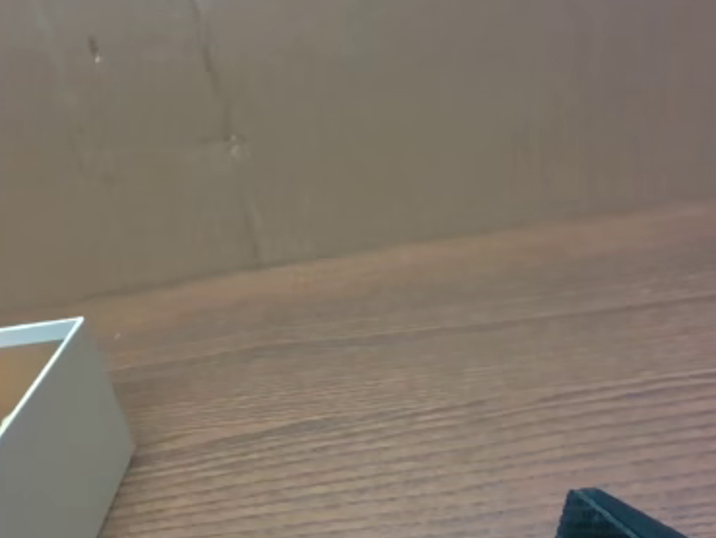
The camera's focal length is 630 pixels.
Report the depth value at the point at column 588, row 298. Answer in mm. Reply in plain English. Roughly 495 mm.
Report the depth value at the point at column 586, row 204. Answer in mm. Reply in plain English. Roughly 625 mm.
Report the depth value at the point at column 470, row 494. Answer in mm. Reply in plain English. Roughly 336 mm.
Report the depth value at the point at column 650, row 373. Answer in mm. Reply in plain English. Roughly 406 mm.
